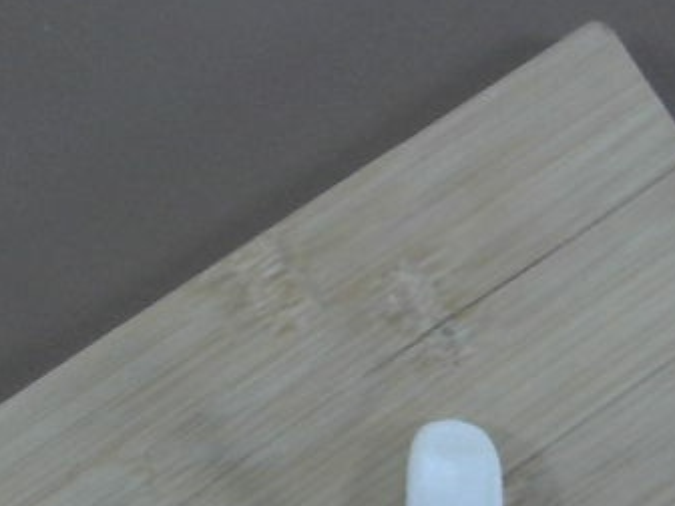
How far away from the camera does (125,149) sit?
0.196 metres

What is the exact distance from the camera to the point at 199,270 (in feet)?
0.635

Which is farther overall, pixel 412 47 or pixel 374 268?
pixel 412 47

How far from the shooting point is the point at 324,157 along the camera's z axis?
196 mm

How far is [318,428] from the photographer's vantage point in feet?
0.575

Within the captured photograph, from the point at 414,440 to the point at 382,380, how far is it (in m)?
0.013

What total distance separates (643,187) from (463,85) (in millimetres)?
44

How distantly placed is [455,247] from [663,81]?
0.206ft

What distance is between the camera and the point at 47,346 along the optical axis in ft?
0.629

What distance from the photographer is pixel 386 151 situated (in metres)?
0.196

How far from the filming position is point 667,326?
0.584 ft

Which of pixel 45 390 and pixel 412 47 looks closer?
pixel 45 390

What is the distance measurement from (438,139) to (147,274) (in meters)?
0.065

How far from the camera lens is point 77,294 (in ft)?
0.632

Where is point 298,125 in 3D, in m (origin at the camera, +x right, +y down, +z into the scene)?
(-0.008, -0.027, 0.197)

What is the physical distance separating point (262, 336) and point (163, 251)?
0.032 m

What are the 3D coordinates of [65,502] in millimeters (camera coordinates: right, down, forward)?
(-50, 46, 174)

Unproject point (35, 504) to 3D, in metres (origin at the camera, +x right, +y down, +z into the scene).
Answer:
(-0.056, 0.046, 0.174)

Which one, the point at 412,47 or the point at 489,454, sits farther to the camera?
the point at 412,47

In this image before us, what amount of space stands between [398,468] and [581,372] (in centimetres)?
4.0

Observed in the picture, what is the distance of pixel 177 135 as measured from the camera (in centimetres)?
19.6
